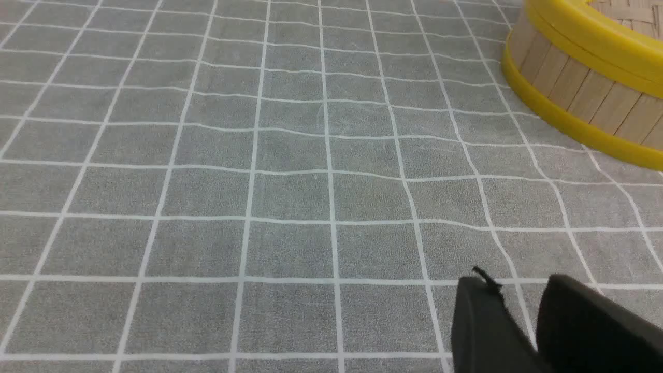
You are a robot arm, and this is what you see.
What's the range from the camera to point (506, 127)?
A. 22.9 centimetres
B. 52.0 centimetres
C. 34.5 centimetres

C.

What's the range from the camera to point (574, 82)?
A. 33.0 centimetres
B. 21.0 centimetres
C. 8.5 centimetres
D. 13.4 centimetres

A.

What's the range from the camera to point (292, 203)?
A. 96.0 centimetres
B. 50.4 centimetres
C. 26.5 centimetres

C.

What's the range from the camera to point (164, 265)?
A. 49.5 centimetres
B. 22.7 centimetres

B.

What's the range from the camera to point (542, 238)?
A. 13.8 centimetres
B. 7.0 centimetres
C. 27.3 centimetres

C.

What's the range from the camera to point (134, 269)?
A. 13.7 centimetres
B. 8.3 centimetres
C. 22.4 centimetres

C.

